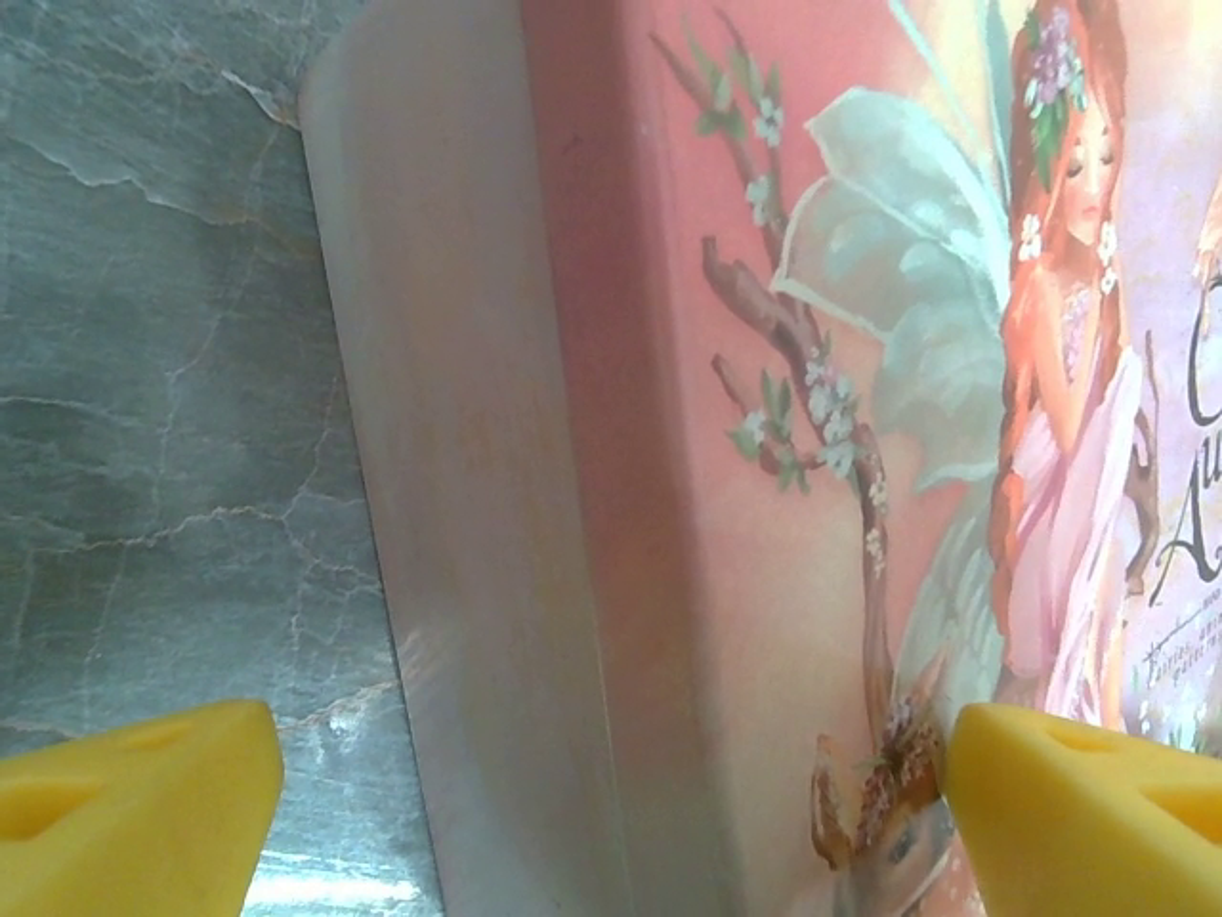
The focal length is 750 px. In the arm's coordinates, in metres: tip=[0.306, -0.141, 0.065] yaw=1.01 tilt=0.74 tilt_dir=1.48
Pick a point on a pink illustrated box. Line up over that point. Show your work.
Pink illustrated box: pixel (783, 348)
Where the gripper would land: (611, 738)
Gap right in the picture ≈ 0.001 m
Gap up in the picture ≈ 0.048 m
Picture right, in the arm's axes = (cos(yaw), sin(yaw)) = (cos(1.01), sin(1.01)) = (0.532, 0.847)
Picture up, in the arm's axes = (-sin(yaw), cos(yaw)) = (-0.847, 0.532)
Move = gap right × picture right + gap up × picture up = 0.001 × (0.532, 0.847) + 0.048 × (-0.847, 0.532) = (-0.040, 0.026) m
New position = tip + move = (0.306, -0.141) + (-0.040, 0.026) = (0.266, -0.115) m
Distance to move = √((-0.040)² + 0.026²) = 0.048 m
Already lined up (within 0.02 m)? 0.048 ≥ 0.02, so no
